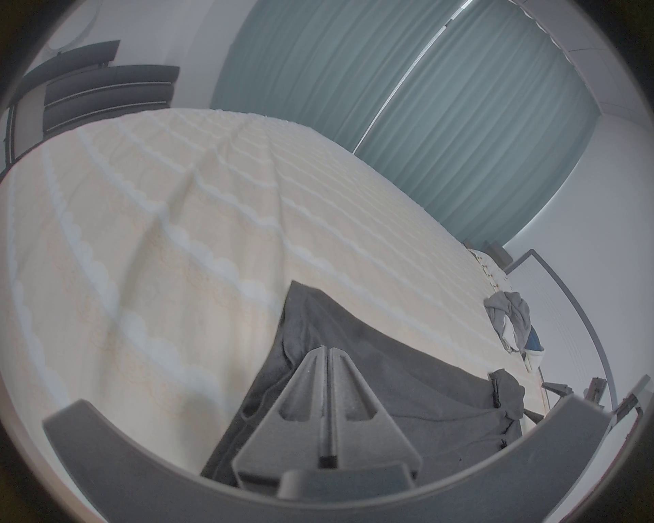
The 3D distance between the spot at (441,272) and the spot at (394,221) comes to 18.5 centimetres.
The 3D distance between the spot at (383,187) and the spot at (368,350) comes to 73.8 centimetres.
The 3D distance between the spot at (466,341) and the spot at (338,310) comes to 30.2 centimetres.
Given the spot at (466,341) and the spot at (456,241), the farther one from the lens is the spot at (456,241).
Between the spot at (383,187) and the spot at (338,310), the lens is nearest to the spot at (338,310).
